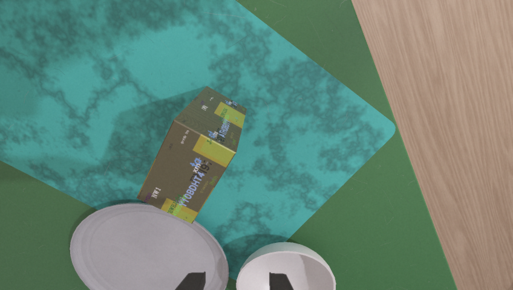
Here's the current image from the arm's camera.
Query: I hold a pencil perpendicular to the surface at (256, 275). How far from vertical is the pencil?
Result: about 39 degrees
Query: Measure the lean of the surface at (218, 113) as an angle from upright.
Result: about 0 degrees
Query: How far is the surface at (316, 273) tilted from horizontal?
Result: about 44 degrees
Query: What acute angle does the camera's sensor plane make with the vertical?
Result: about 65 degrees
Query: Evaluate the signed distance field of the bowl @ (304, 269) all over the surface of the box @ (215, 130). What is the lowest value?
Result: about 129 millimeters
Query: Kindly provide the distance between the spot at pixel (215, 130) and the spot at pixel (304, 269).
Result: about 302 millimeters
